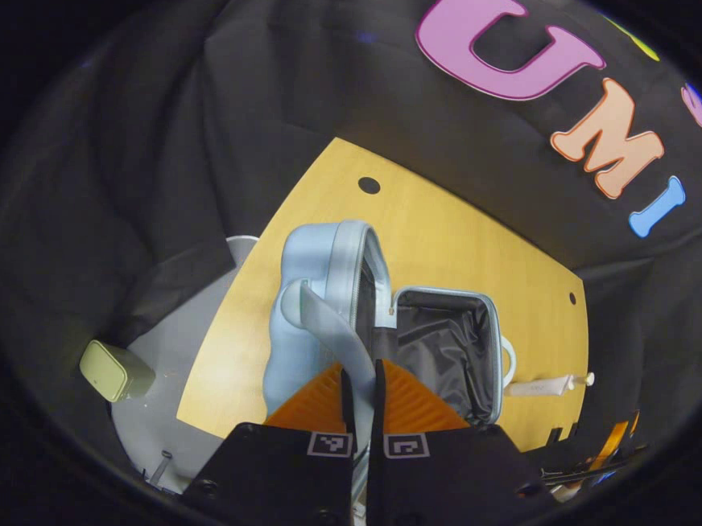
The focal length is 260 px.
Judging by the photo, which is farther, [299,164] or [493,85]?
[299,164]

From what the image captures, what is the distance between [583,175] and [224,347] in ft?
2.897

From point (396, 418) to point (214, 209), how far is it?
923 mm

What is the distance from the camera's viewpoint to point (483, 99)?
1.233ft

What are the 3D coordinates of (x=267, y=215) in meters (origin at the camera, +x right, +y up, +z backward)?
(-0.347, 0.219, -1.011)

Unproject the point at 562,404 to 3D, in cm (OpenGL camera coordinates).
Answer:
(63.2, -50.5, -46.4)

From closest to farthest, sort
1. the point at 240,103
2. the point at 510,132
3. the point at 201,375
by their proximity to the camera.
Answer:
the point at 201,375
the point at 510,132
the point at 240,103

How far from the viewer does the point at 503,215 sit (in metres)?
0.675

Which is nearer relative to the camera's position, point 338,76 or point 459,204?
point 338,76

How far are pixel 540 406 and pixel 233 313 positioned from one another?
0.787 m

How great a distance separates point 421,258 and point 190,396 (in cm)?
53.2

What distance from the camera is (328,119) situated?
0.567m

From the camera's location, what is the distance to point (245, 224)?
3.493 feet

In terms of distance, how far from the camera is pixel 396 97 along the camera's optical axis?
0.449 m

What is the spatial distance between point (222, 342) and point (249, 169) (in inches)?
25.62

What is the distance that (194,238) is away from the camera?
31.53 inches

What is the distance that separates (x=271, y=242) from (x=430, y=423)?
41.9cm

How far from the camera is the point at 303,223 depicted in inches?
19.22

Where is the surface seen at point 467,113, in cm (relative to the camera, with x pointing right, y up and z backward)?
(24.4, 37.1, -42.6)

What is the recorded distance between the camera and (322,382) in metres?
0.114

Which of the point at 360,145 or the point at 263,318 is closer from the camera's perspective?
the point at 263,318

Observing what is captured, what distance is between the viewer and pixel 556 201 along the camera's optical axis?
0.536 meters

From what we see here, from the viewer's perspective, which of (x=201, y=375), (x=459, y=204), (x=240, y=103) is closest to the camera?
(x=201, y=375)
